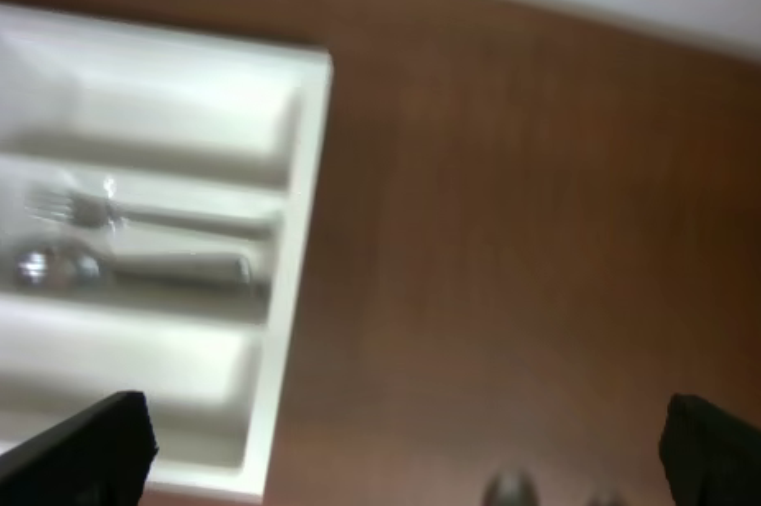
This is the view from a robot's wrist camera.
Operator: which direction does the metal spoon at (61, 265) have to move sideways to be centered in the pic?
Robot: right
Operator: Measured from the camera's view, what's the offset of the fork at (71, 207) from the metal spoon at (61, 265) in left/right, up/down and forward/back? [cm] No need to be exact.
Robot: right: 0 cm, up: 5 cm and forward: 1 cm
